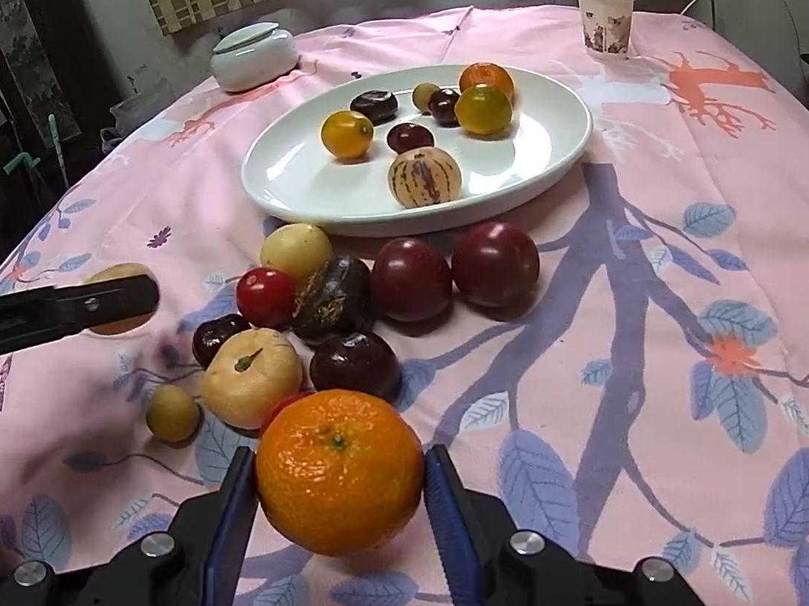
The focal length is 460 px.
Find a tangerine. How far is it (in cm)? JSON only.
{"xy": [340, 461], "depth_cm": 10.6}
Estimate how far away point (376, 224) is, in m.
0.225
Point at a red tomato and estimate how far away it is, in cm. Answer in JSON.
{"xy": [262, 292], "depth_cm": 21.7}
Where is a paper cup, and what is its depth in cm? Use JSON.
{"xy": [606, 9], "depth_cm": 32.9}
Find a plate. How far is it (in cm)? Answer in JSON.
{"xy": [295, 179], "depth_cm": 32.9}
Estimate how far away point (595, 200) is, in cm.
23.3
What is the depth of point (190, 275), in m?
0.297
